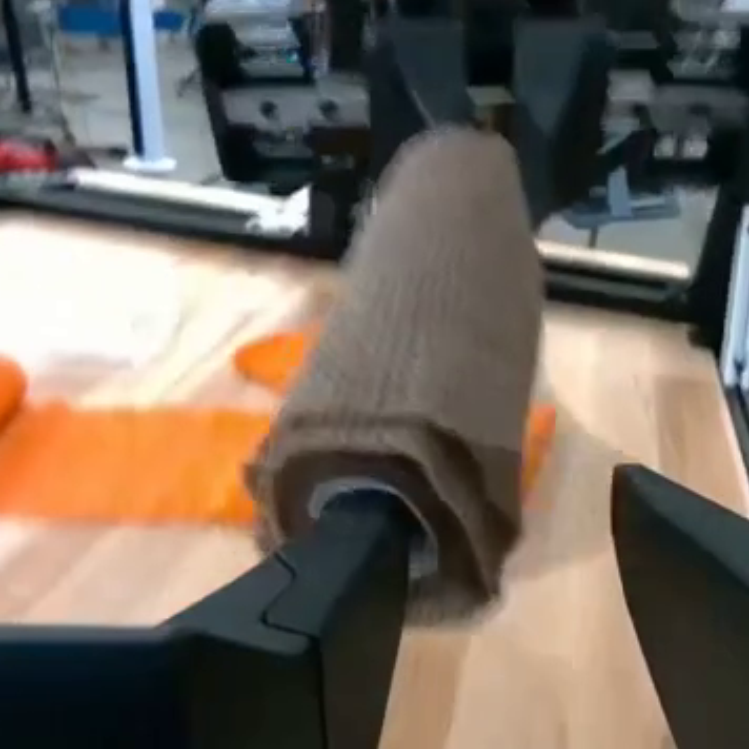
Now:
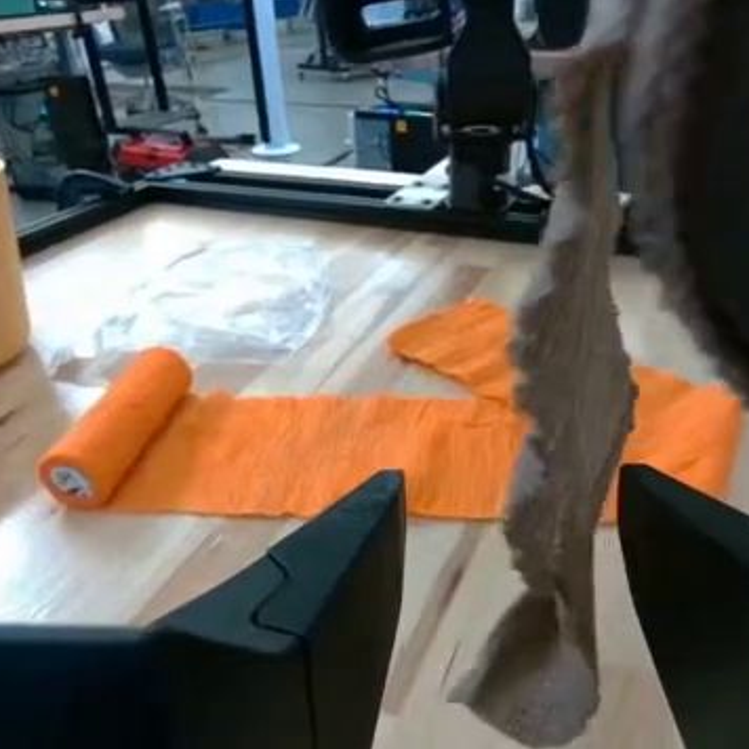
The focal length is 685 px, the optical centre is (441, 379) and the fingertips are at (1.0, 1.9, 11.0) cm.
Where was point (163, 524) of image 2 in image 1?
out of view
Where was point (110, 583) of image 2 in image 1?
out of view
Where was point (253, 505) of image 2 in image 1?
[83, 510]
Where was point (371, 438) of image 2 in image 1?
[209, 448]
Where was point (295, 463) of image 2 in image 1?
[131, 471]
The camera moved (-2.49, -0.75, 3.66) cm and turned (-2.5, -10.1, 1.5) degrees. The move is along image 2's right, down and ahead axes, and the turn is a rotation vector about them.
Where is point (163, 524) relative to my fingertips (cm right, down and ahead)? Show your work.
In image 1: out of view, so can't triangulate
Depth ~ 32.0 cm
Right of the camera = (x - centre x) * depth / focal length = (163 - 441) * 32.0 / 685 = -13.0 cm
Down from the camera = (y - centre y) * depth / focal length = (524 - 379) * 32.0 / 685 = 6.8 cm
From the fingertips = (right, down, depth) - fingertips = (-13.0, 6.8, 32.0) - (1.0, 1.9, 11.0) = (-14.0, 4.9, 21.0) cm
Would closing now pinch that exact spot? no
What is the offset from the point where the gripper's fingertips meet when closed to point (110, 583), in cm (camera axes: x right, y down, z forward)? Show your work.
In image 1: out of view, so can't triangulate
Depth ~ 29.1 cm
Right of the camera ~ -14.2 cm
Down from the camera ~ 8.8 cm
From the fingertips = (right, down, depth) - fingertips = (-14.2, 8.8, 29.1) - (1.0, 1.9, 11.0) = (-15.2, 6.9, 18.1) cm
Would closing now pinch that exact spot? no
